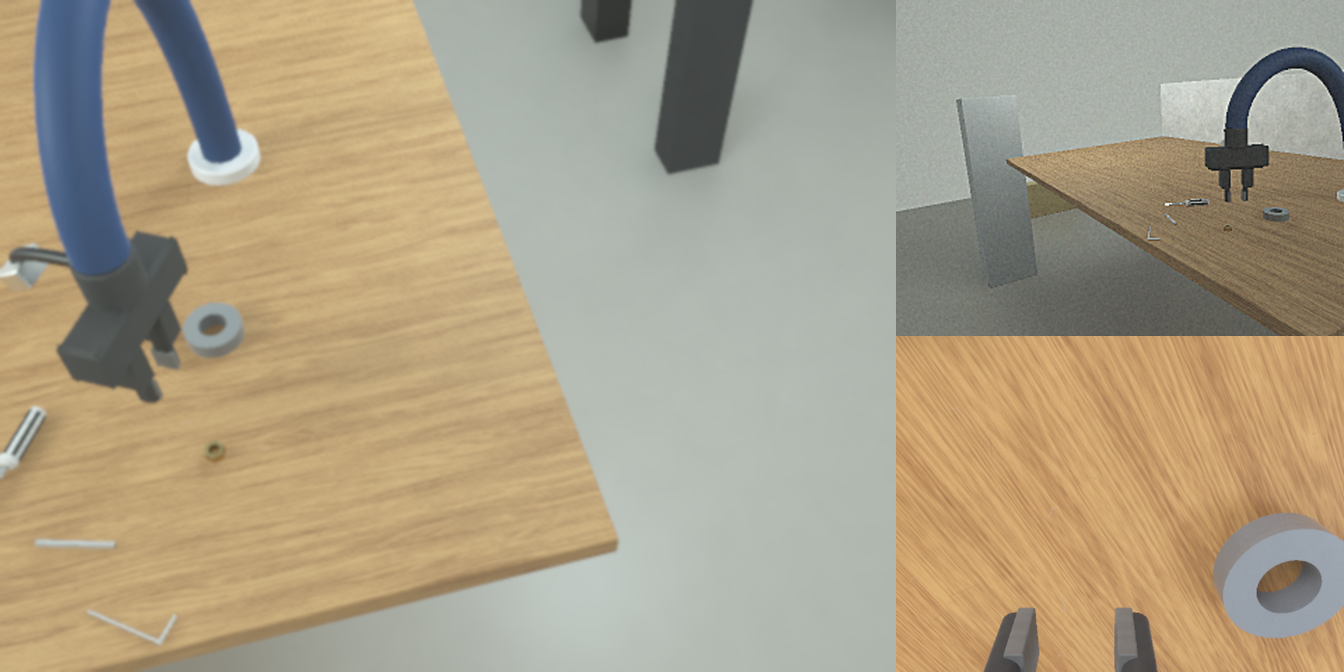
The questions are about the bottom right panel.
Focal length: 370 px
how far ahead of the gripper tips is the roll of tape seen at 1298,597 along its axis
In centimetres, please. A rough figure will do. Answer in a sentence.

The approach-axis offset between the TCP and the roll of tape seen at 1298,597 is 4 cm.

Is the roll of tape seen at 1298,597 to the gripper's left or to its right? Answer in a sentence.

The roll of tape seen at 1298,597 is positioned to the gripper's right.

